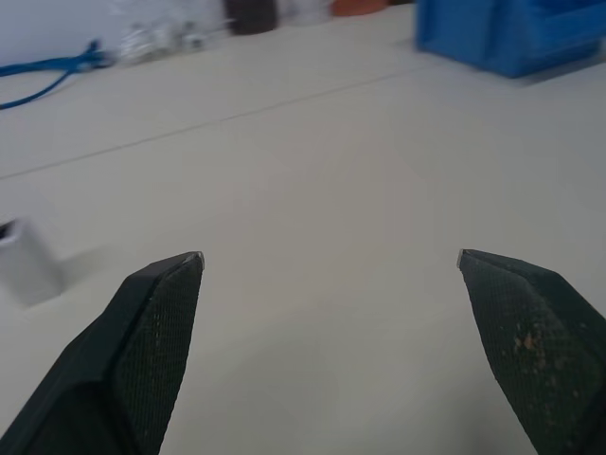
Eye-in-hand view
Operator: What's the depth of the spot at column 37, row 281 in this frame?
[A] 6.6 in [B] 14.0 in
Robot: A
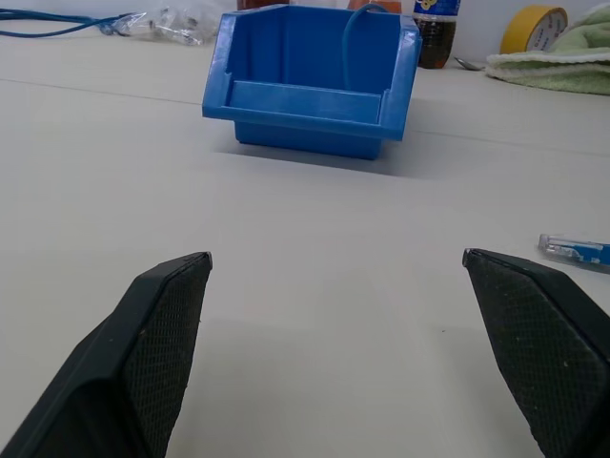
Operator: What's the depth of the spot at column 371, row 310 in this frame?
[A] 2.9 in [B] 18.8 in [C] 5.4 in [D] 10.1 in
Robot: C
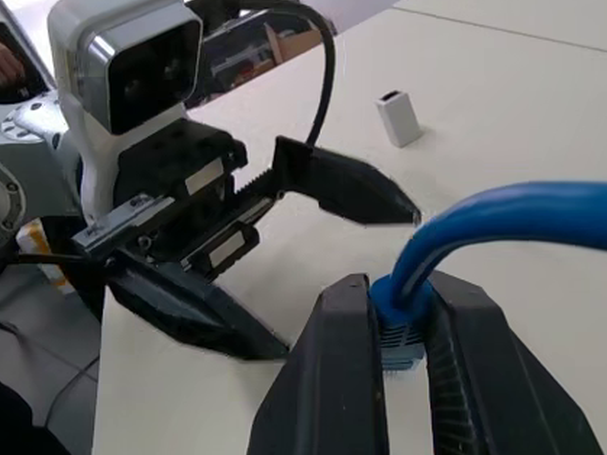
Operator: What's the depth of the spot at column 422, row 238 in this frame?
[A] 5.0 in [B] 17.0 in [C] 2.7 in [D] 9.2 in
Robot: C
